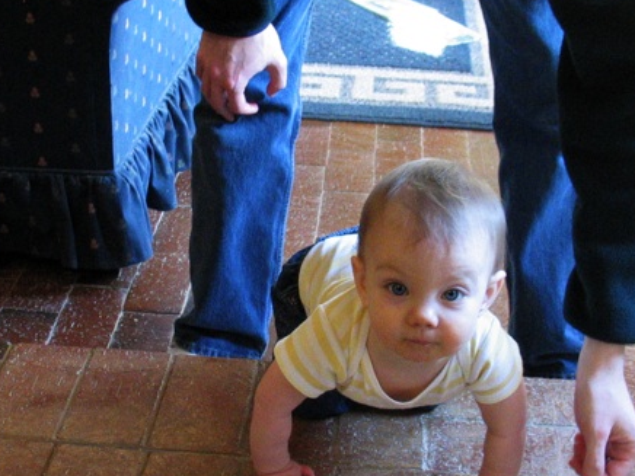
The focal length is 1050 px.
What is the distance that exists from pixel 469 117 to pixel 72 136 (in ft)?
3.80

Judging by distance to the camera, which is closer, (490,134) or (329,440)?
(329,440)

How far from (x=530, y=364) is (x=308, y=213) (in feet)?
2.67

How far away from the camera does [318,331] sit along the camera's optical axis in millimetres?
1125

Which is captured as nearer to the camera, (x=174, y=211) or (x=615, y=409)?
(x=615, y=409)

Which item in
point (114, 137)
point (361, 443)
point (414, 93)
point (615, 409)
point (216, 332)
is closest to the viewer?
point (615, 409)

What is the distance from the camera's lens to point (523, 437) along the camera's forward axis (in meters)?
1.11

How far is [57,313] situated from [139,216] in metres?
0.24

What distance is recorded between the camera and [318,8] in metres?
3.44

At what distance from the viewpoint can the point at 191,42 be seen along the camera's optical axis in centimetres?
247

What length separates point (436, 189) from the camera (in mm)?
1058

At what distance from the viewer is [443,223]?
104 cm

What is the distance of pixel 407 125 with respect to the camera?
2.70 m

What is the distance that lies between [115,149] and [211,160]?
1.71ft

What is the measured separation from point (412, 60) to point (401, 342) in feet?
6.91

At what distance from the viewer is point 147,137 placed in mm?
2141

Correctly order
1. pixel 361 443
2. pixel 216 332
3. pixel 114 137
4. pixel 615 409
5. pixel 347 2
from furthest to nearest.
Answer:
pixel 347 2
pixel 114 137
pixel 216 332
pixel 361 443
pixel 615 409

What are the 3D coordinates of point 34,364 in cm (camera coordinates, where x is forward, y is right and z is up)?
(135, -37, -16)

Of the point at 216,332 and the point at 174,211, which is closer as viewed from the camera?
the point at 216,332

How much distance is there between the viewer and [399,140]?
8.64 ft

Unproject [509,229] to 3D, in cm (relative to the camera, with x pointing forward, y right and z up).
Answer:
(159, 29, 1)

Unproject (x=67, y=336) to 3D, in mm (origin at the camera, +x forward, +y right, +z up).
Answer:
(1921, -461, -183)

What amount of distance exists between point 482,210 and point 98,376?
56 cm
